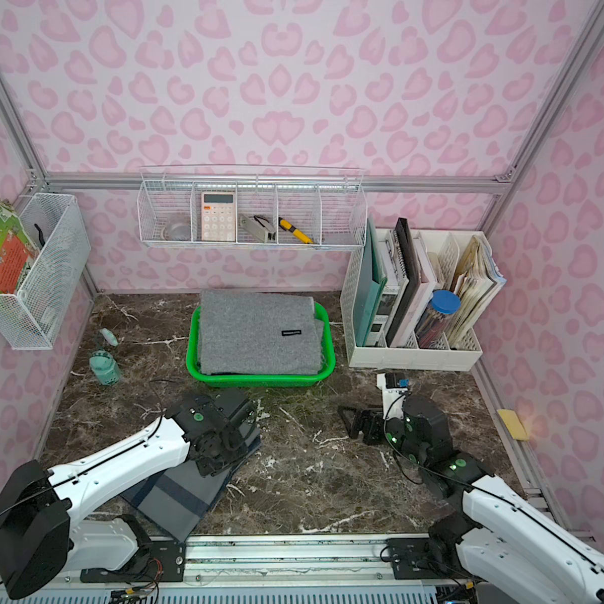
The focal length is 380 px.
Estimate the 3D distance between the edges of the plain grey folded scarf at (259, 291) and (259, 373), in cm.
22.8
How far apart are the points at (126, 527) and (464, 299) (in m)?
0.893
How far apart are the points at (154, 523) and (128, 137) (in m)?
0.877
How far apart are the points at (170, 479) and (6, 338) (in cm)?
46.3
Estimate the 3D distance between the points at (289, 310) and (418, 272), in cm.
32.3
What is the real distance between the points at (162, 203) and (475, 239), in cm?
83.2
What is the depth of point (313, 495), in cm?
83.0
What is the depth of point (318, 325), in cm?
98.5
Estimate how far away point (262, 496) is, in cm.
83.0
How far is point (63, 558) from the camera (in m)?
0.441
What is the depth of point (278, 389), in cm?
99.5
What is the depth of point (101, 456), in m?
0.482
